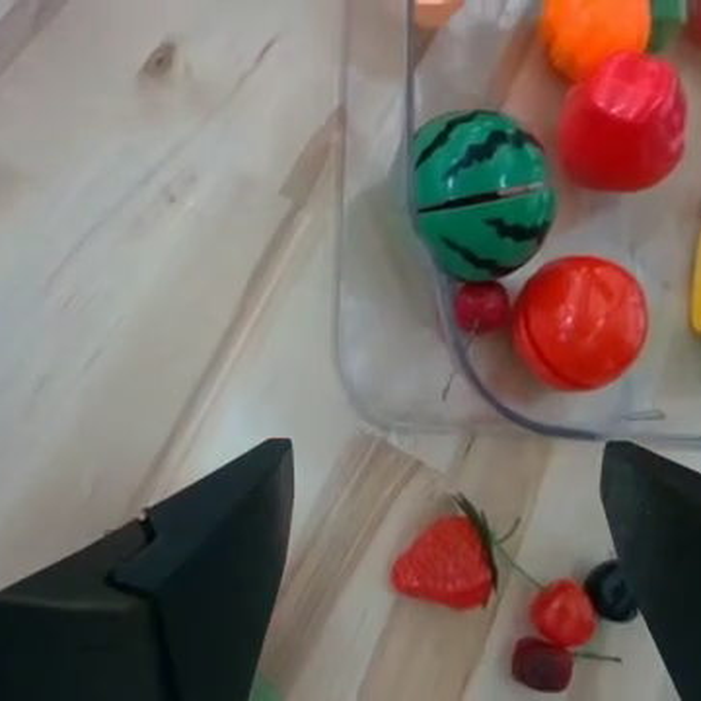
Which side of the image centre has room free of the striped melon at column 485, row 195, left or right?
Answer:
Left.
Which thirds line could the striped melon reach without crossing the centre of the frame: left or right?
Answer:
Right.
